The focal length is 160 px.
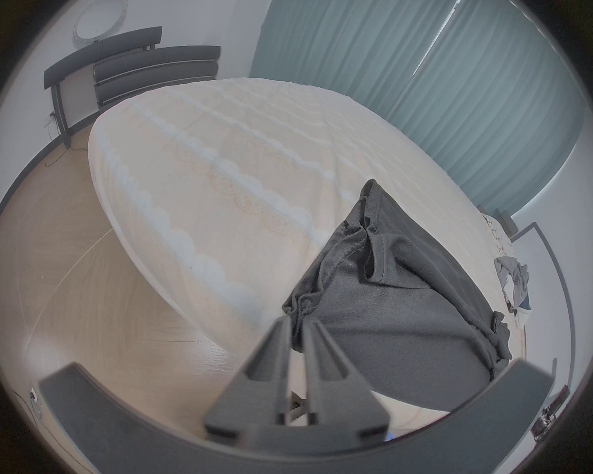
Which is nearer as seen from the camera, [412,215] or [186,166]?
[186,166]

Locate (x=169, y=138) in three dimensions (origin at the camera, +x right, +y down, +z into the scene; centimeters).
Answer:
(-13.7, -10.8, 12.9)

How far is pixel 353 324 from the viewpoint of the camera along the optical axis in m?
0.091

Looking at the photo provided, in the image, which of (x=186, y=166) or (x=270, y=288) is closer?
(x=270, y=288)

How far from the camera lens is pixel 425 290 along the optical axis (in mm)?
119

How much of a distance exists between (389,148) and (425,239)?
1.167ft

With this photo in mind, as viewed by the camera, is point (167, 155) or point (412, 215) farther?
point (412, 215)

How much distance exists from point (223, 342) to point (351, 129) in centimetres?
45.9

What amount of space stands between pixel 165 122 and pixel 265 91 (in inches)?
11.13

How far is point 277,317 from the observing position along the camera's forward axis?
3.56 inches

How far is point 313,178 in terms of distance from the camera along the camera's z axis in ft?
0.542

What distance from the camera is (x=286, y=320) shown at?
78 mm

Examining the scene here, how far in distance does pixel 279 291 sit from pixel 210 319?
49 mm

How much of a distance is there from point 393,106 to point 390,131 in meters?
0.847

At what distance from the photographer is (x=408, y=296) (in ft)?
0.366

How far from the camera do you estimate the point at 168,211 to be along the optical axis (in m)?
0.098

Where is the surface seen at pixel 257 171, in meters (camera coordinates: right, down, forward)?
(-0.036, -0.062, 0.143)

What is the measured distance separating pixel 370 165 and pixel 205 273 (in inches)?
11.18

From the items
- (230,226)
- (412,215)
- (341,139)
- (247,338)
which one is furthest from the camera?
(341,139)

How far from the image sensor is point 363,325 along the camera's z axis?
91 millimetres

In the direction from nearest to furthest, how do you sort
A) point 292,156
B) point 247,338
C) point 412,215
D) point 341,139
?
point 247,338, point 292,156, point 412,215, point 341,139

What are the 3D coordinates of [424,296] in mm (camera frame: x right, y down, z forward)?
(115, 53, 115)

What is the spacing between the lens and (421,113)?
3.001 ft
